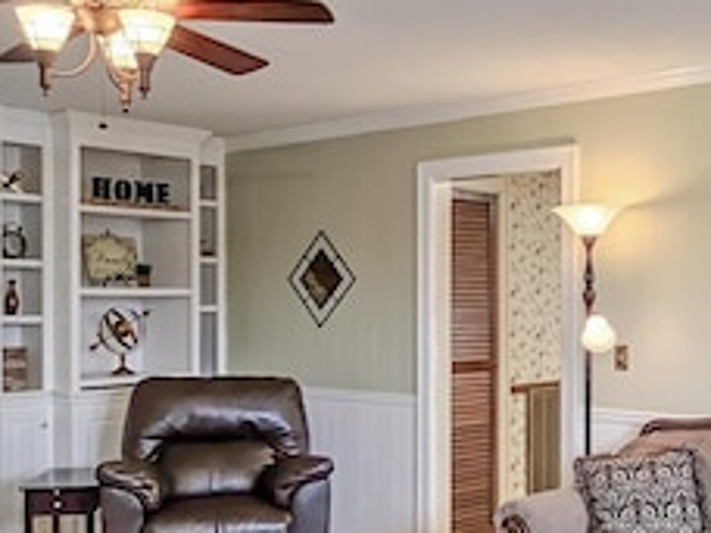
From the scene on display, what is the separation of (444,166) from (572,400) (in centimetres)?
149

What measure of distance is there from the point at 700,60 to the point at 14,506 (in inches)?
170

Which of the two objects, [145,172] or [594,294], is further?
[145,172]

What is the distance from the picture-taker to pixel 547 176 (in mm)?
6553

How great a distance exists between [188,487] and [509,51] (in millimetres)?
2569

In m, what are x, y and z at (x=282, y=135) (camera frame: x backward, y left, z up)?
(-6.87, 0.43, 0.79)

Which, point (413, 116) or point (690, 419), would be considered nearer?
point (690, 419)

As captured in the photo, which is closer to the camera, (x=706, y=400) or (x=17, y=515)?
(x=706, y=400)

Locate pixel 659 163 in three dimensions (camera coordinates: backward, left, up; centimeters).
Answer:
(-497, -140, 47)

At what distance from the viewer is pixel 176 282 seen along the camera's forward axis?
6996 mm

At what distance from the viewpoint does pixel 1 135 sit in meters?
6.20

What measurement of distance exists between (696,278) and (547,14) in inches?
58.8

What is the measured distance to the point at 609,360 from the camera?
5109 mm

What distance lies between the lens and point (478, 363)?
252 inches

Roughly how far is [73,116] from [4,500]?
2146mm

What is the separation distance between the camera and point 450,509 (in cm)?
614

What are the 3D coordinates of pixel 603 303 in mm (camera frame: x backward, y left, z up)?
(-5145, -1182, -178)

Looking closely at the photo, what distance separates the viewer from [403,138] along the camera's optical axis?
243 inches

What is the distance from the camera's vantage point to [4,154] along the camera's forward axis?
648 cm

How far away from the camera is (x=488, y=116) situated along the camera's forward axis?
5.72 metres

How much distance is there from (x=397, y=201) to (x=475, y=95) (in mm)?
875
